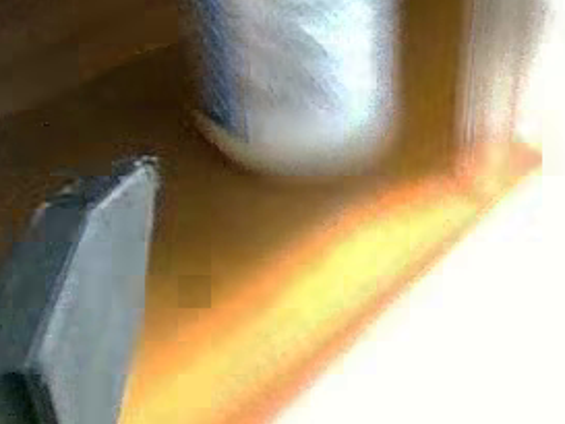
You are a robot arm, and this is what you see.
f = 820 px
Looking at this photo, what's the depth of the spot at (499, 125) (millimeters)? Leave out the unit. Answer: 218
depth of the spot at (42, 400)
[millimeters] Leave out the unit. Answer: 73
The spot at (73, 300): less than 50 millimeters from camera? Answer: no
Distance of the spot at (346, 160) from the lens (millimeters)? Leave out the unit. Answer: 240
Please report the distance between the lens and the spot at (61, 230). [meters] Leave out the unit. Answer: 0.088
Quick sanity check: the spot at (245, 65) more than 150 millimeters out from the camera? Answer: yes
